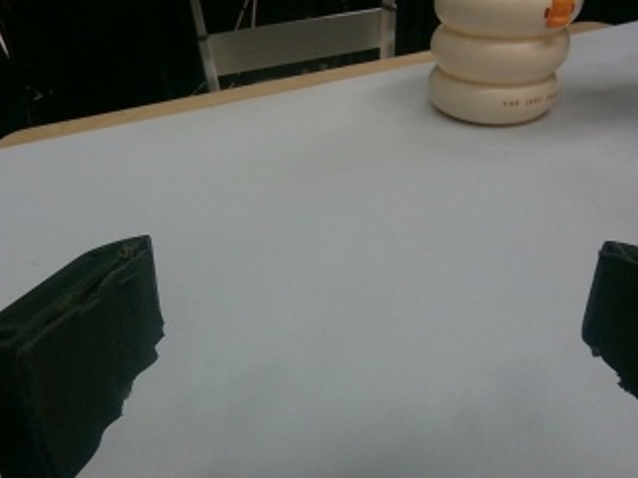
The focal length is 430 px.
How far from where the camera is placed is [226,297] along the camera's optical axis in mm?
211

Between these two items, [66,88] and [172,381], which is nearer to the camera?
[172,381]

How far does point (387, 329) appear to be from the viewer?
18.8cm

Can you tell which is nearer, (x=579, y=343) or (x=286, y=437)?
(x=286, y=437)

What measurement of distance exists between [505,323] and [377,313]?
0.056 metres

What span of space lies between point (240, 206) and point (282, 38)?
1.617 m

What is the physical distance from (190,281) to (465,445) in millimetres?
147

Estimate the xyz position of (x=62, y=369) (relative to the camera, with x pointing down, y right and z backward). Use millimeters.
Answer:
(19, -37, -63)

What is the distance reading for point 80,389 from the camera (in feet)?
0.217

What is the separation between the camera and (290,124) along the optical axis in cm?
36.4

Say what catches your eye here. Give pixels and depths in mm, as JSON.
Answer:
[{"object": "cup", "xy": [501, 68], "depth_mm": 304}]

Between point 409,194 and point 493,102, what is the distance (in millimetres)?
116

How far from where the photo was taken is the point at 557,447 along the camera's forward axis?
144 mm

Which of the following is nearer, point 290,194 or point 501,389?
point 501,389

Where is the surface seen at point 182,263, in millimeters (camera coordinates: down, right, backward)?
(13, -73, -233)

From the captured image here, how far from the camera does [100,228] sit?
0.265 metres

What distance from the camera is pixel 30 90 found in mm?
1431

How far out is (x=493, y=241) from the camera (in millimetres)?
229
